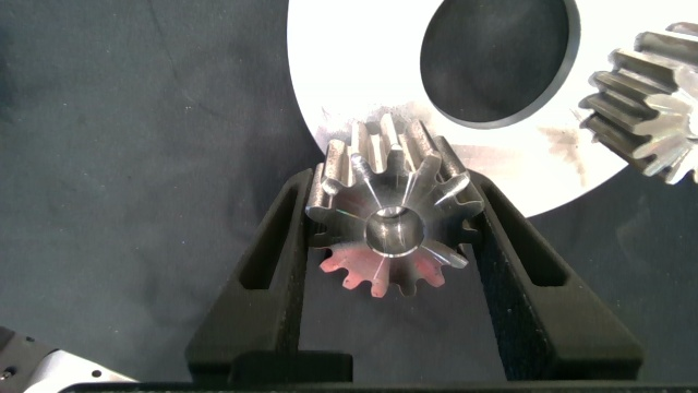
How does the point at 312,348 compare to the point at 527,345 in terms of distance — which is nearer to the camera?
the point at 527,345

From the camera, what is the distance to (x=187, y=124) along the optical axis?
0.464 feet

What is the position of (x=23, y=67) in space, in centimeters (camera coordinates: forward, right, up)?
(13.2, -12.4, 4.9)

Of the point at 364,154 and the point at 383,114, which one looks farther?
the point at 383,114

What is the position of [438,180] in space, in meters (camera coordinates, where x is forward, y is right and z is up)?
(0.094, 0.023, 0.004)

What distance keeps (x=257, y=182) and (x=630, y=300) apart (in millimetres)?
197

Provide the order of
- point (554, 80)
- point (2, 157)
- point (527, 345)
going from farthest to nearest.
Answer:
point (2, 157)
point (554, 80)
point (527, 345)

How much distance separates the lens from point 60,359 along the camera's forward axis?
303mm

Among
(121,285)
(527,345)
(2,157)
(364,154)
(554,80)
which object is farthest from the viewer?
(121,285)

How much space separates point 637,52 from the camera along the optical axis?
0.341 feet

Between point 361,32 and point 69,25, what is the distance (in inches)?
4.05

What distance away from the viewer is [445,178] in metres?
0.094

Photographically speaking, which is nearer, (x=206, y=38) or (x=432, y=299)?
(x=206, y=38)

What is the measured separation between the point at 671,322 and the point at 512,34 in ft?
0.602

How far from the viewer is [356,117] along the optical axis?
12.8 cm

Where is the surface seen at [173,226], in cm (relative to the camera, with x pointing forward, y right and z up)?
(17.0, -8.7, -1.4)

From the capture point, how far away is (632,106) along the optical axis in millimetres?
100

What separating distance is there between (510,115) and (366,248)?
7.8 cm

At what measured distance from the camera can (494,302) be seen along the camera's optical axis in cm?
9.1

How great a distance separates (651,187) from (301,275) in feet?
0.493

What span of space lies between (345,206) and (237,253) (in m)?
0.102

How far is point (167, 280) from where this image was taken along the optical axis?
7.43 inches

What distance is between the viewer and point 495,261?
8.9 cm
